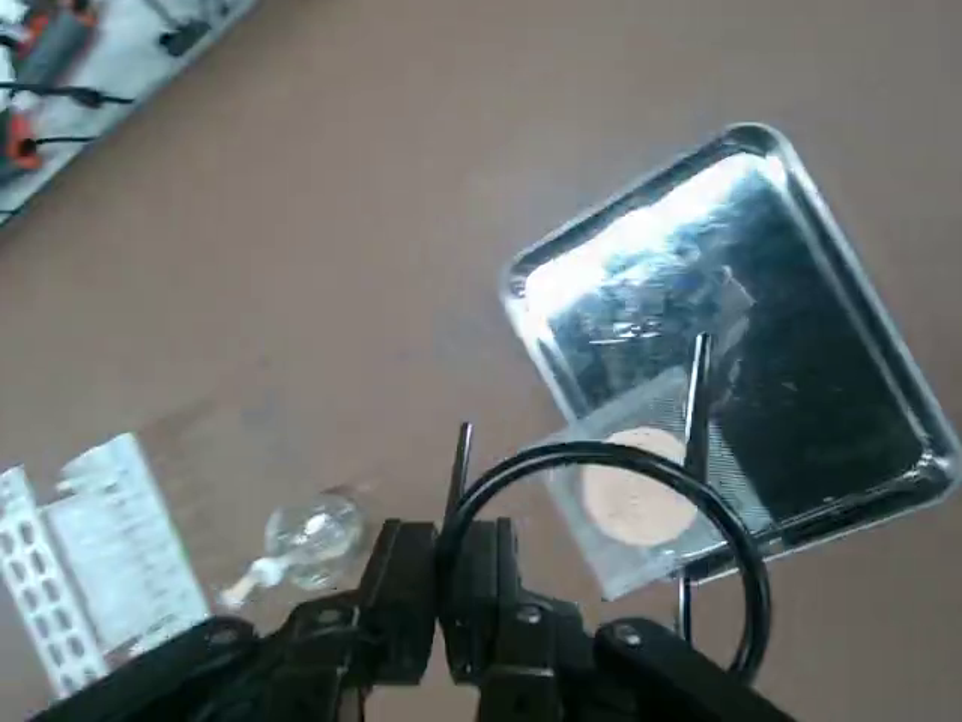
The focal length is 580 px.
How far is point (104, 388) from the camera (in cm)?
59.8
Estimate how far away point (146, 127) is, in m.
0.532
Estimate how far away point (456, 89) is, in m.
0.430
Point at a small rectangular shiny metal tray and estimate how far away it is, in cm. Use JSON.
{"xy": [726, 247], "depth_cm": 38.4}
